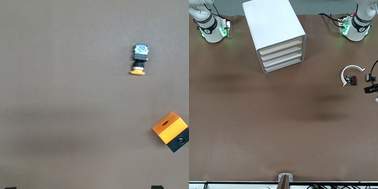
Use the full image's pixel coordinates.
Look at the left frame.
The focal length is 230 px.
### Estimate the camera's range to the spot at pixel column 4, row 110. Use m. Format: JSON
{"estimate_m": 0.651}

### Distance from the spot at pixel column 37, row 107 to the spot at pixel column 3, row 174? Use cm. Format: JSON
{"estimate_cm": 23.4}

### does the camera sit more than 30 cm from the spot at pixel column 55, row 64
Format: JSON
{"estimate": true}

